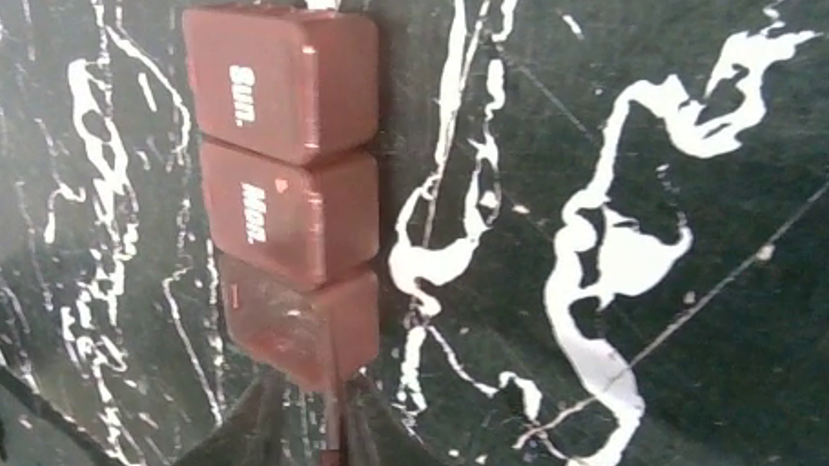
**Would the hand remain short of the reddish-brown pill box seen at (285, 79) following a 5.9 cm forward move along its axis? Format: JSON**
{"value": false}

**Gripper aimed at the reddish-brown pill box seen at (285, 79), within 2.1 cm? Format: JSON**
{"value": false}

